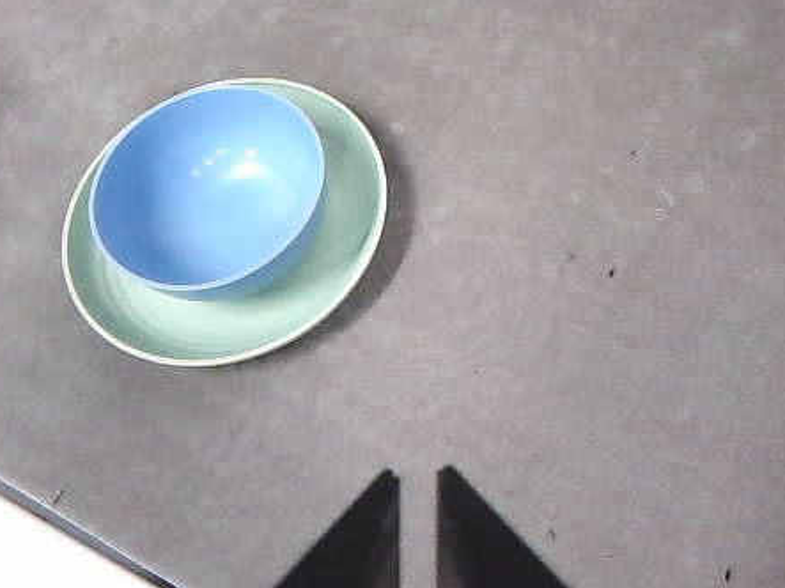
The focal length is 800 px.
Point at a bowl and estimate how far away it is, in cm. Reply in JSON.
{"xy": [208, 188], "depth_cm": 49.2}
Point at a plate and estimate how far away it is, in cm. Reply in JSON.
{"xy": [349, 220], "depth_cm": 47.4}
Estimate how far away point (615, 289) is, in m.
0.443
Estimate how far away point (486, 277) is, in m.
0.456
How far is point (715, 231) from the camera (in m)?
0.451
